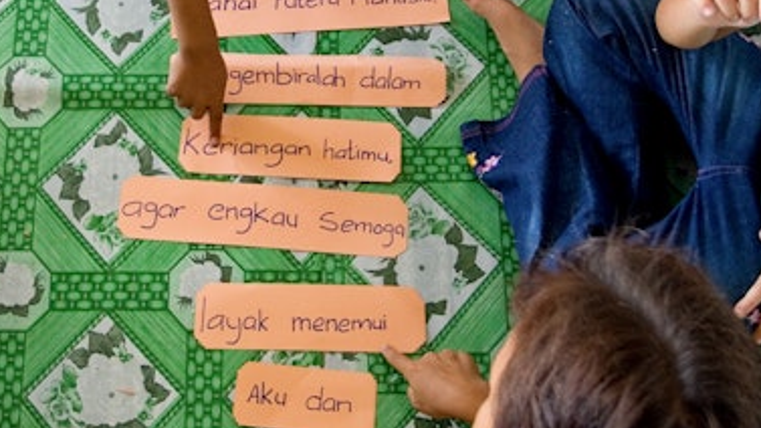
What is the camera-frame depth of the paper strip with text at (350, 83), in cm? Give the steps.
Edge pixels: (226, 79), (447, 82)
True span across the line of sight ≈ 22.3 cm
Span in pixels = √((447 − 226)² + (82 − 79)²) = 221 px
Focal length ≈ 1260 px
Depth = focal length × true span / span in pixels = 1260 × 22.3 / 221 = 127.1 cm
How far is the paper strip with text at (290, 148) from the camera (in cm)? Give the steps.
Edge pixels: (179, 142), (402, 154)
True span across the line of sight ≈ 22.0 cm
Span in pixels = √((402 − 179)² + (154 − 142)²) = 223 px
Depth = focal length × true span / span in pixels = 1260 × 22.0 / 223 = 124.3 cm
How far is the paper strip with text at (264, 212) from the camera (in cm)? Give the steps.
Edge pixels: (118, 206), (407, 227)
True span across the line of sight ≈ 28.1 cm
Span in pixels = √((407 − 118)² + (227 − 206)²) = 290 px
Depth = focal length × true span / span in pixels = 1260 × 28.1 / 290 = 122.1 cm
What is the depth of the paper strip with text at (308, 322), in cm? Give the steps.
Edge pixels: (194, 316), (425, 320)
True span across the line of sight ≈ 21.7 cm
Span in pixels = √((425 − 194)² + (320 − 316)²) = 231 px
Depth = focal length × true span / span in pixels = 1260 × 21.7 / 231 = 118.4 cm
